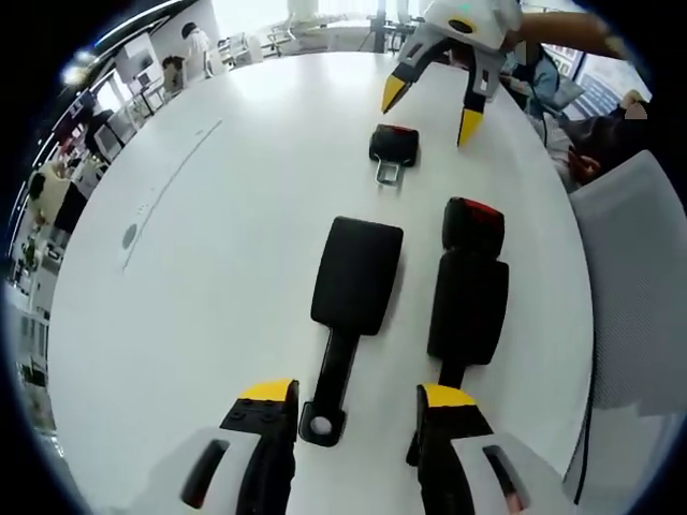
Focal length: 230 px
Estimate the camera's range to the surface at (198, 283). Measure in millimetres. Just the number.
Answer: 169
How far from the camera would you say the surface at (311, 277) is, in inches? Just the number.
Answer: 6.6
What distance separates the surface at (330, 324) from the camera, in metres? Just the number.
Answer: 0.135
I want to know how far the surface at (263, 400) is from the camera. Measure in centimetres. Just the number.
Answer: 8.0
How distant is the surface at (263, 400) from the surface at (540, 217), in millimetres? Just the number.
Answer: 296
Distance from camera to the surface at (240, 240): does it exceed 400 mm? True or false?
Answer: false
